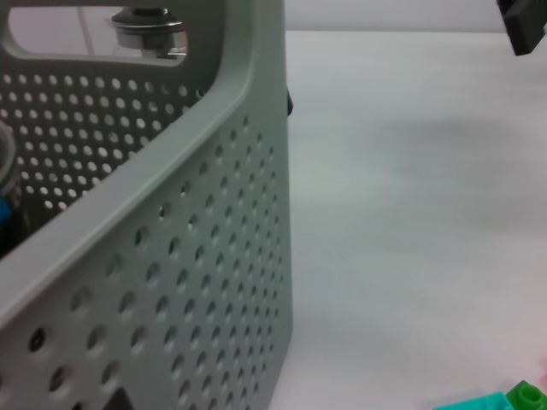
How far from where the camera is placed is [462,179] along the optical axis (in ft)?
1.259

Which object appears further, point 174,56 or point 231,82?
point 174,56

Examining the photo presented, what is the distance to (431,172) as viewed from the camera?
39.5 centimetres

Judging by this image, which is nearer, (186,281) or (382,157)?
(186,281)

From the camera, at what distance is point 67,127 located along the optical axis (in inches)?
11.58

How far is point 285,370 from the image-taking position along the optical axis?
0.254 metres

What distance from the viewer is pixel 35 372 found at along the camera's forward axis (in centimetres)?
8.8

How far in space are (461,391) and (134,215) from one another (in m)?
0.192

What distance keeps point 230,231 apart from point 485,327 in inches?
6.81

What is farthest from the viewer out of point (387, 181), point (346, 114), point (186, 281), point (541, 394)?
point (346, 114)

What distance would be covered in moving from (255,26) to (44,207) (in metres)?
0.239

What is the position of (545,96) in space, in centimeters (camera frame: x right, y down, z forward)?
(26.1, -10.6, 49.4)

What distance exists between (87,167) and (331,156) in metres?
0.201

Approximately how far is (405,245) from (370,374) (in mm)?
103

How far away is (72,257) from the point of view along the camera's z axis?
8.3 centimetres

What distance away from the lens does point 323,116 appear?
1.628ft

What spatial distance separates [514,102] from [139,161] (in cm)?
46.6

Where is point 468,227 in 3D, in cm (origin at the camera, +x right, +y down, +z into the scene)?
(12.9, 1.2, 33.7)

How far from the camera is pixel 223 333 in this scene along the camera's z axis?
16.2cm

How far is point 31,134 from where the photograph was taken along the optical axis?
30.3 cm

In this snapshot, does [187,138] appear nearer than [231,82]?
Yes

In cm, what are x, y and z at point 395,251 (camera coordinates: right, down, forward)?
(7.9, 2.7, 32.3)

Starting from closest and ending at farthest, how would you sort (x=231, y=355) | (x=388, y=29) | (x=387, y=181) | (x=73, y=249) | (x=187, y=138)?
(x=73, y=249)
(x=187, y=138)
(x=231, y=355)
(x=387, y=181)
(x=388, y=29)
